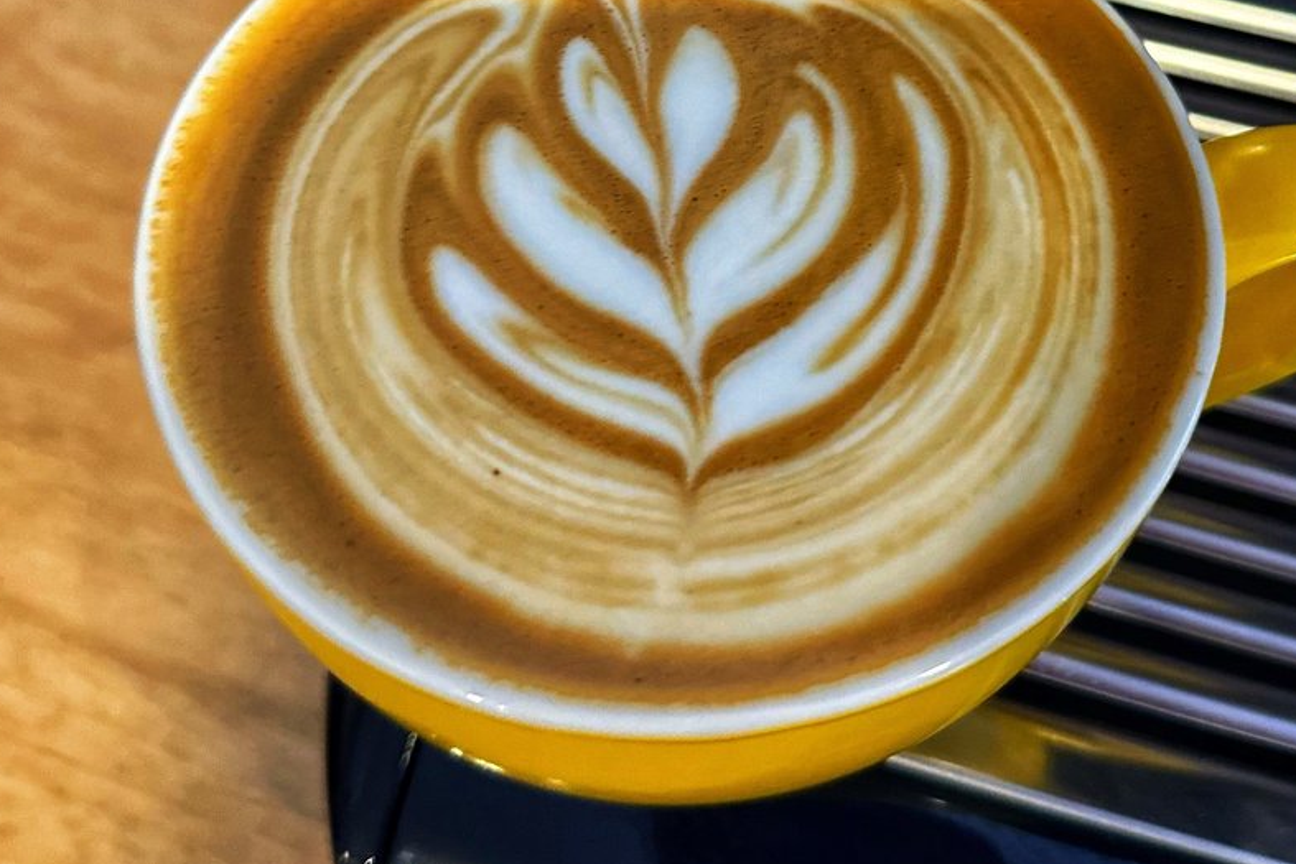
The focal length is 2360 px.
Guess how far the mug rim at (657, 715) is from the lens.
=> 8.4 inches
